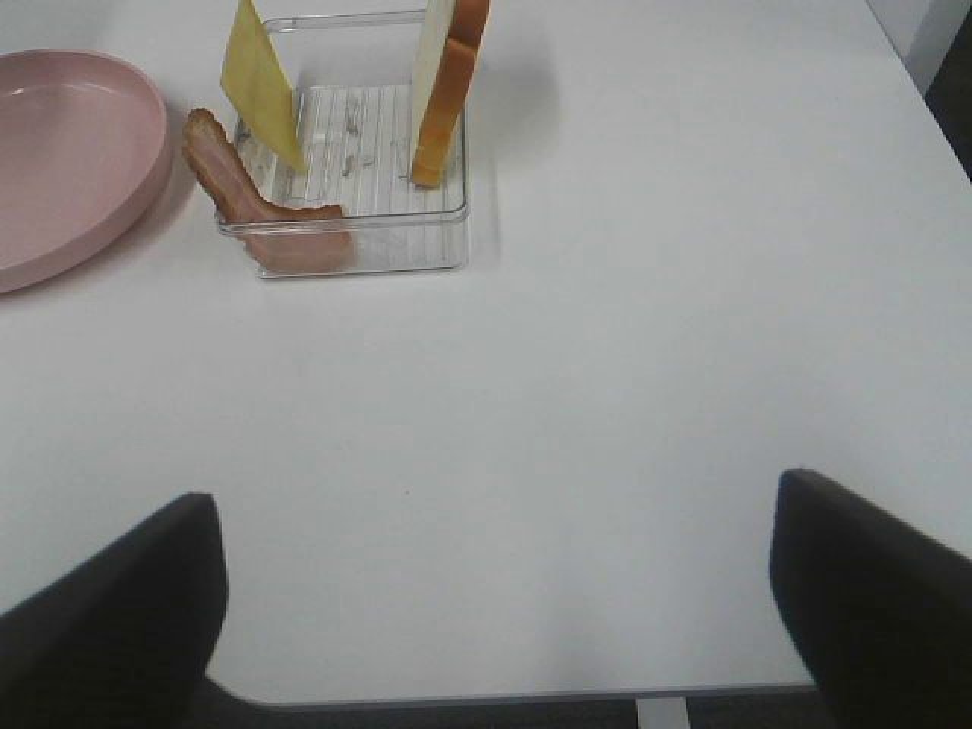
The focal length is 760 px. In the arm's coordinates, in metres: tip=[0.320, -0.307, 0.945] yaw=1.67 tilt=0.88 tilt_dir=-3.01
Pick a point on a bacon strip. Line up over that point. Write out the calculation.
Bacon strip: at (210, 155)
Where the gripper would land: (496, 677)
Gap right in the picture ≈ -0.141 m
Gap up in the picture ≈ 0.241 m
Picture right, in the arm's axes = (cos(yaw), sin(yaw)) = (cos(1.67), sin(1.67)) = (-0.099, 0.995)
Picture up, in the arm's axes = (-sin(yaw), cos(yaw)) = (-0.995, -0.099)
Move = gap right · picture right + gap up · picture up = -0.141 · (-0.099, 0.995) + 0.241 · (-0.995, -0.099) = (-0.226, -0.164) m
Target = tip + move = (0.320, -0.307) + (-0.226, -0.164) = (0.094, -0.471) m
Distance to move = √((-0.226)² + (-0.164)²) = 0.279 m
Lined up already (within 0.02 m)? 0.279 ≥ 0.02, so no
